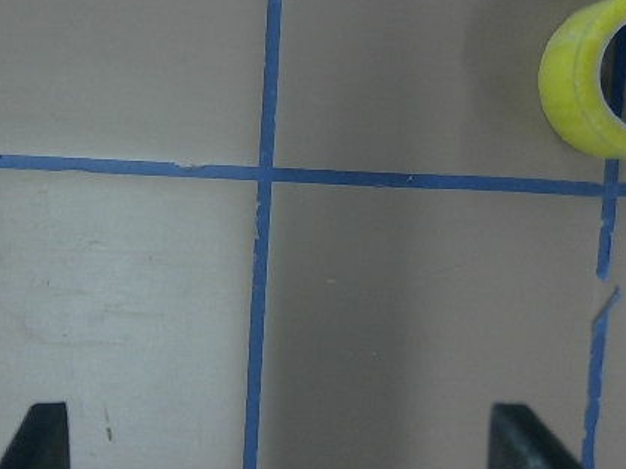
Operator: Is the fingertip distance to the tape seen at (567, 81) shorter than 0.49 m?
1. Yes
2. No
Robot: 1
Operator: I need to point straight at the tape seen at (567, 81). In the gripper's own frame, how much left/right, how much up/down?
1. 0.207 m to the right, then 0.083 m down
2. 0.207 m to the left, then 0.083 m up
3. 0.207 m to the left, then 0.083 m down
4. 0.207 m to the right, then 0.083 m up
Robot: 4
